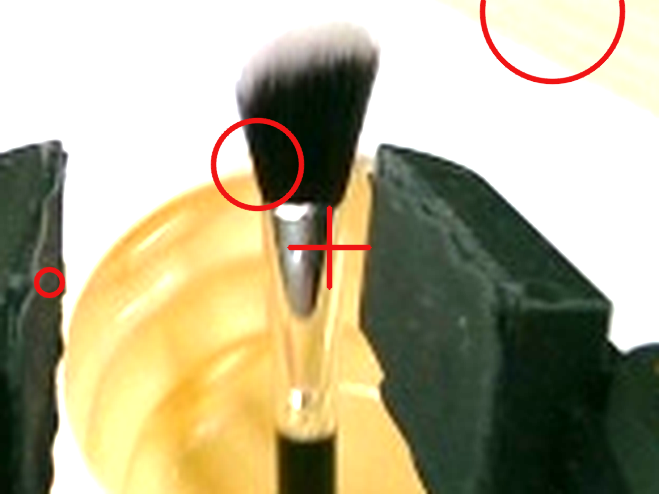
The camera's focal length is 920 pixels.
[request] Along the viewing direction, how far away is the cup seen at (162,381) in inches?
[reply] 8.7 inches
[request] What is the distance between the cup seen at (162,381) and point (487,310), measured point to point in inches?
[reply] 6.1 inches
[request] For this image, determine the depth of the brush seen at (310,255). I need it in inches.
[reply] 7.0 inches
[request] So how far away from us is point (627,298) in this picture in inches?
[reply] 11.0 inches
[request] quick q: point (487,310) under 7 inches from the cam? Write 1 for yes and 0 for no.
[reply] 1
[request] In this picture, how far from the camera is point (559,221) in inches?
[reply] 11.6 inches
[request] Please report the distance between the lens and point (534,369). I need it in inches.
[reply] 3.1 inches
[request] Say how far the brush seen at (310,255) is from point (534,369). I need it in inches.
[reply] 4.0 inches
